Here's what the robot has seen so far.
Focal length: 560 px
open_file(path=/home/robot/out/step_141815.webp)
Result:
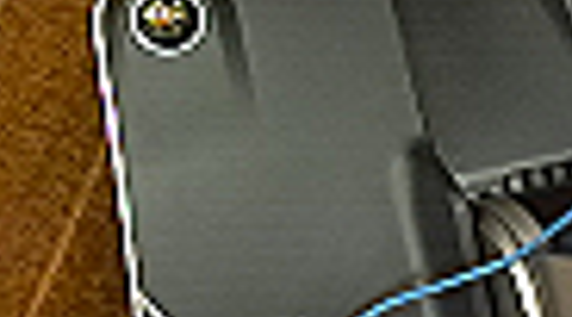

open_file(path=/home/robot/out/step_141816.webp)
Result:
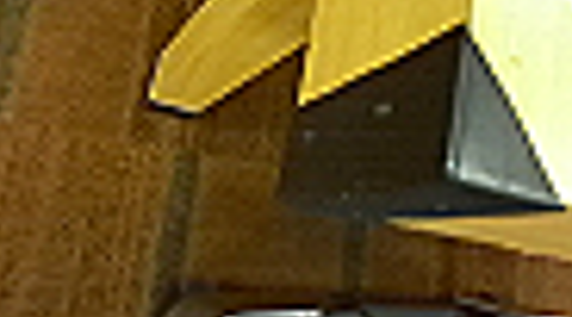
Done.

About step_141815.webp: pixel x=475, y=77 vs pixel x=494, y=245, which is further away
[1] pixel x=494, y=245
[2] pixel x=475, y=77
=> [2]
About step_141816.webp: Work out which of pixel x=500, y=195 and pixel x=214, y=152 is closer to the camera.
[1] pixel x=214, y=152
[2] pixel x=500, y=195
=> [2]
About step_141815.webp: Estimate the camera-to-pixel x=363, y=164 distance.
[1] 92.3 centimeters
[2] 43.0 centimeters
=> [2]
